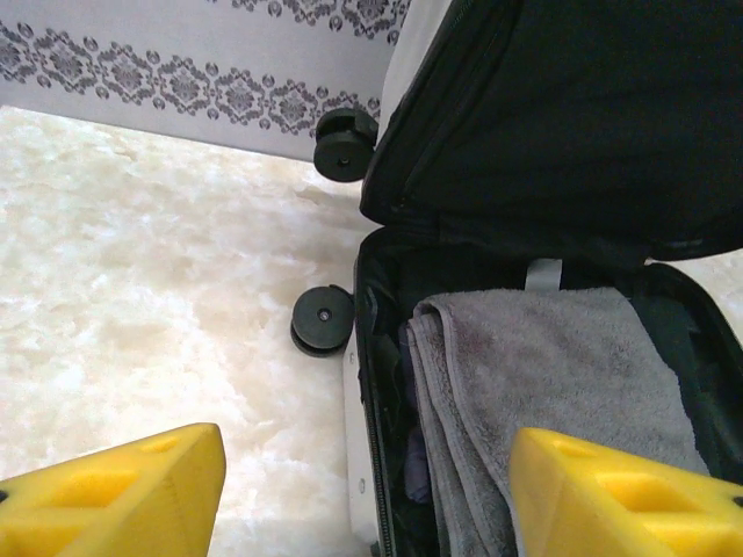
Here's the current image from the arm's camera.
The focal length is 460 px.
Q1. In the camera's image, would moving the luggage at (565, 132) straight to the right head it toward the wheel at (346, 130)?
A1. no

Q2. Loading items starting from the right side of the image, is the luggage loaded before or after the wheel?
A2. before

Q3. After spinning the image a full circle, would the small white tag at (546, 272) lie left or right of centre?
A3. right

